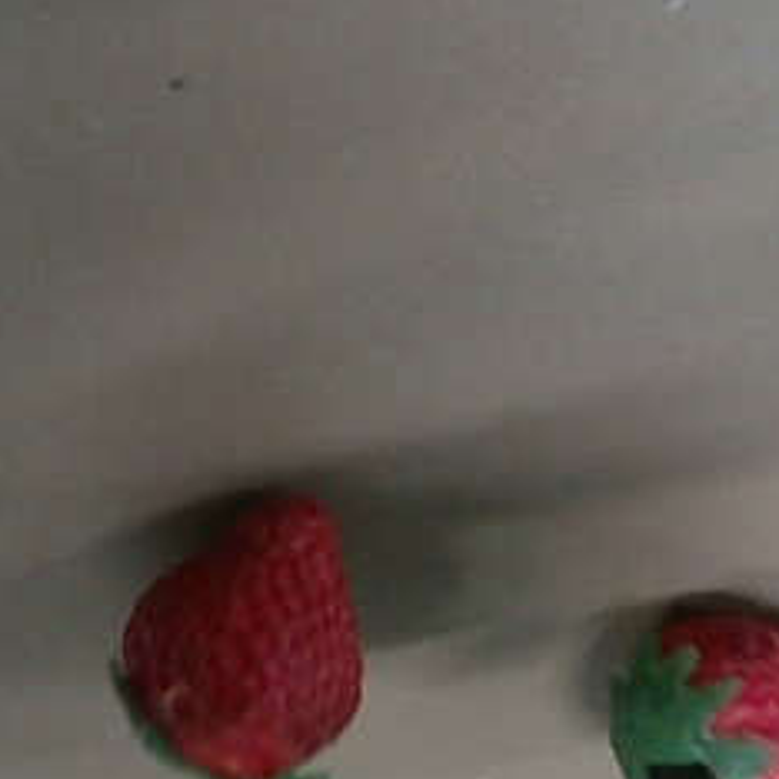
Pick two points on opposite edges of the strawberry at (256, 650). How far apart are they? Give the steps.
True size ≈ 3.3 cm
Edge pixels: (117, 681), (357, 628)
Apparent size = √((357 − 117)² + (681 − 628)²) = 246 px
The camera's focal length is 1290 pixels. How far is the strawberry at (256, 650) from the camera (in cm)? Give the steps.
Depth = focal length × true size ÷ apparent size = 1290 × 3.3 ÷ 246 = 17.3 cm
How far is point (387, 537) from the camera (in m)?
0.185
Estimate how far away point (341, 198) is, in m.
0.153
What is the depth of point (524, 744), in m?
0.213
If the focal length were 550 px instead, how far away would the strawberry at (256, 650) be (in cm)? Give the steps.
Depth = focal length × true size ÷ apparent size = 550 × 3.3 ÷ 246 = 7.4 cm
